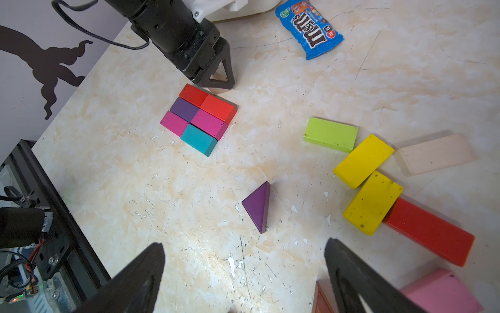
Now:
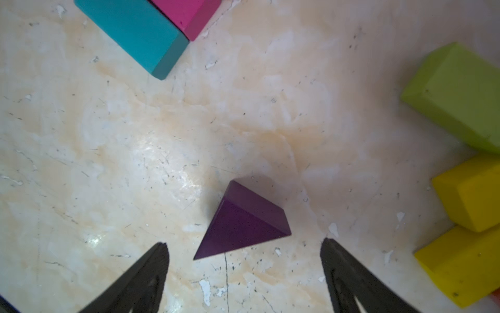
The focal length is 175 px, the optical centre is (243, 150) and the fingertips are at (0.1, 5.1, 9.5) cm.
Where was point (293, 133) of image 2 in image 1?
[263, 165]
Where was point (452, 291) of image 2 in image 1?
[359, 223]
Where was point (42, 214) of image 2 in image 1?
[151, 231]
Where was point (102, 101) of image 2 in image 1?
[184, 170]
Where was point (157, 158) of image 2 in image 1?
[206, 190]
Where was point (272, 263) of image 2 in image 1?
[266, 237]
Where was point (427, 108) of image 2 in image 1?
[313, 141]
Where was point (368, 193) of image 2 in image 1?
[305, 185]
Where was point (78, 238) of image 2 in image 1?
[166, 242]
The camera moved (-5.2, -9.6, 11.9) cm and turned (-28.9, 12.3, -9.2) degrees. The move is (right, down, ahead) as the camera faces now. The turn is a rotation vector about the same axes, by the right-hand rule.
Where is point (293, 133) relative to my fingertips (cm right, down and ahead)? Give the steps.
Match in image 1: (263, 165)
Lens distortion: small
Without the rotation = (263, 165) rotated by (28.9, -12.3, 9.2) degrees = (230, 72)
Disparity in x = 230 − 293 = -63 px
Pixels from centre = 230 − 243 = -13 px
Depth = (focal length × move right − pixels from centre × move ahead) ÷ disparity = (175 × (-5.2) − (-13) × 11.9) ÷ (-63) = (-910 − (-154.7)) ÷ (-63) = -755.3 ÷ (-63) = 12.0 cm
Right of the camera = (x − centre x) × depth ÷ focal length = (293 − 243) × 12.0 ÷ 175 = 3.4 cm
Down from the camera = (y − centre y) × depth ÷ focal length = (133 − 150) × 12.0 ÷ 175 = -1.2 cm
From the fingertips = (right, down, depth) − fingertips = (3.4, -1.2, 12.0) − (0.1, 5.1, 9.5) = (3.3, -6.3, 2.5) cm
Between the fingers? no
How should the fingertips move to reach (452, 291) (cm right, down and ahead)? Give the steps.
Match in image 1: (359, 223)
Lens distortion: small
Without the rotation = (359, 223) rotated by (28.9, -12.3, 9.2) degrees = (300, 140)
Disparity in x = 300 − 452 = -152 px
Pixels from centre = 300 − 243 = 57 px
Depth = (focal length × move right − pixels from centre × move ahead) ÷ disparity = (175 × (-5.2) − 57 × 11.9) ÷ (-152) = (-910 − 678.3) ÷ (-152) = -1588.3 ÷ (-152) = 10.4 cm
Right of the camera ≈ 12.4 cm
Down from the camera ≈ 7.7 cm
From the fingertips = (right, down, depth) − fingertips = (12.4, 7.7, 10.4) − (0.1, 5.1, 9.5) = (12.3, 2.6, 0.9) cm
Between the fingers? no
